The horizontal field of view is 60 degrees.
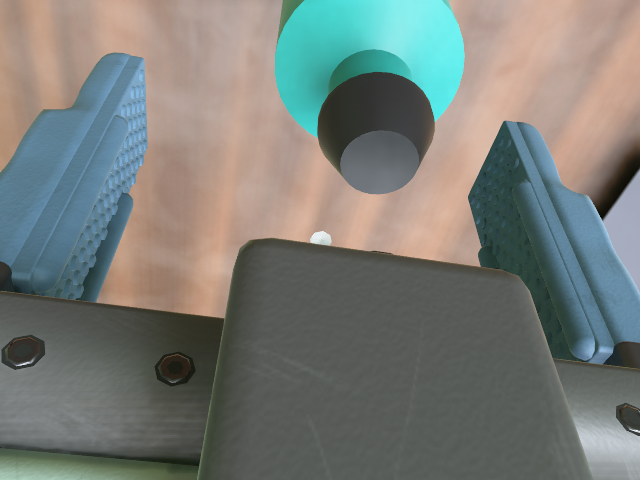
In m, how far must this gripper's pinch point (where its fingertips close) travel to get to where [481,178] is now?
0.047

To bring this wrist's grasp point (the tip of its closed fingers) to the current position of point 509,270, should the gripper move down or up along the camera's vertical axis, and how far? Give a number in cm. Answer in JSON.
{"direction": "down", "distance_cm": 3.7}

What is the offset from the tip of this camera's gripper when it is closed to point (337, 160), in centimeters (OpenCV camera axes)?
(0.4, 0.9, -1.2)

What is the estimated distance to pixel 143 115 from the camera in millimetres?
146

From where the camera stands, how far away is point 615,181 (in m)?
0.323

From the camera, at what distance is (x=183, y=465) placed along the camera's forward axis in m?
0.063

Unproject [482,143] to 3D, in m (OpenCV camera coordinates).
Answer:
(0.089, -0.053, 0.306)

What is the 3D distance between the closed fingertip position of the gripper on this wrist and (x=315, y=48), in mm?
29

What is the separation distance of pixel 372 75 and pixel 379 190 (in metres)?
0.030

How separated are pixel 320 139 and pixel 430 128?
0.029 m

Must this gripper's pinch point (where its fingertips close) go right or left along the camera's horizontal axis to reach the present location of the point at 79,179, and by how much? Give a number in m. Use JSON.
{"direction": "left", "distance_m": 0.045}

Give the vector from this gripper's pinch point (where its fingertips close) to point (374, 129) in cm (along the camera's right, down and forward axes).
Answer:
(1.3, 0.3, -2.0)

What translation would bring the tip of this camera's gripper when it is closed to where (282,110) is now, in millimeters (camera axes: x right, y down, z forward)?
(-20, -38, 137)

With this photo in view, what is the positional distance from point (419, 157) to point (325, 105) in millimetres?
29

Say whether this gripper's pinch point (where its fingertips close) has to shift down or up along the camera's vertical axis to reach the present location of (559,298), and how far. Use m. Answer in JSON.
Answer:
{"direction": "down", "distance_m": 0.041}

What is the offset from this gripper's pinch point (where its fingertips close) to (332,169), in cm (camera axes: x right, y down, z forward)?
(0.7, -1.1, 16.3)

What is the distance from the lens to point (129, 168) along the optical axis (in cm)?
13.8

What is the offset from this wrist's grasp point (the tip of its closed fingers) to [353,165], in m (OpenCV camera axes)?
(0.008, 0.011, -0.013)

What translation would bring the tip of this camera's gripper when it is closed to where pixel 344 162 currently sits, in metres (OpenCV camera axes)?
(0.006, 0.010, -0.013)

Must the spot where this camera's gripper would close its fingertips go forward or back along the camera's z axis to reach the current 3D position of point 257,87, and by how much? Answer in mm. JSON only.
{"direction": "forward", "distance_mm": 128}
